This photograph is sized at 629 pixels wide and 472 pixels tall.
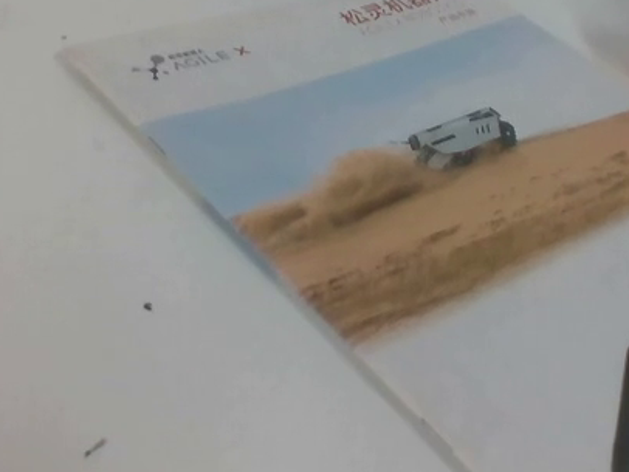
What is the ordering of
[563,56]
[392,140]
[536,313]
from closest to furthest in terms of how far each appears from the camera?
[536,313]
[392,140]
[563,56]

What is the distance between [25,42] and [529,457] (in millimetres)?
274

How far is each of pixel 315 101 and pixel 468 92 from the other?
0.07 m

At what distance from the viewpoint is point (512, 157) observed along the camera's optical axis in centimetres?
38.5

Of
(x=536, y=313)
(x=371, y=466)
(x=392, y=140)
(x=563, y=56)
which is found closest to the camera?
(x=371, y=466)

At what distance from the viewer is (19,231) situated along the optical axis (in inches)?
12.48

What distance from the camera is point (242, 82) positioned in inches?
15.90

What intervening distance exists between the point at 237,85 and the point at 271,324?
141 millimetres

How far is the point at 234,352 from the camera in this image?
287 millimetres

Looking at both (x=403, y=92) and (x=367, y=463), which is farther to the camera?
(x=403, y=92)

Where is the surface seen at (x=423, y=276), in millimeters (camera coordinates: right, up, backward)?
(38, -14, -322)

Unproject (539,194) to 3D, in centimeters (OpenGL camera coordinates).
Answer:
(8.9, 1.6, -36.7)

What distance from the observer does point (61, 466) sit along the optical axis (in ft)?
0.82

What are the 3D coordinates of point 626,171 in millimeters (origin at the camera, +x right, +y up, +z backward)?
(130, 27, -387)

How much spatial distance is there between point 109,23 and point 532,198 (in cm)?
20.7

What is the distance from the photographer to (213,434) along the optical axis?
263 millimetres

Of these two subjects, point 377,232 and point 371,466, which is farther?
point 377,232

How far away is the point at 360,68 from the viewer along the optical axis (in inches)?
16.74

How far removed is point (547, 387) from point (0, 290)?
0.564 feet

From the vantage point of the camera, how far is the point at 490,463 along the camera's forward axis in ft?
0.87

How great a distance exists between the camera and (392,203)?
0.35m

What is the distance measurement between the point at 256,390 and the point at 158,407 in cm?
2.8

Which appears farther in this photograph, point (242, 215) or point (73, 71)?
point (73, 71)
